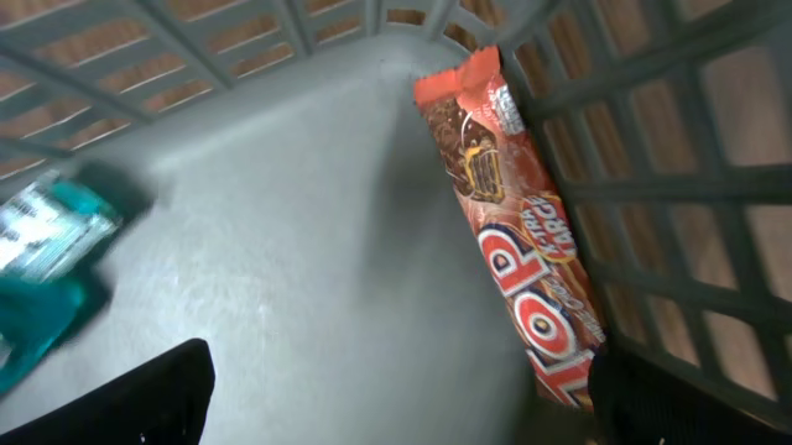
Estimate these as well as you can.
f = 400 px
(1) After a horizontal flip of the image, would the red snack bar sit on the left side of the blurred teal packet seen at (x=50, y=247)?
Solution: Yes.
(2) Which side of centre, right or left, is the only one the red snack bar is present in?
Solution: Right.
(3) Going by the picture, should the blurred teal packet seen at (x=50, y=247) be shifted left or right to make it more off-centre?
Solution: Left.
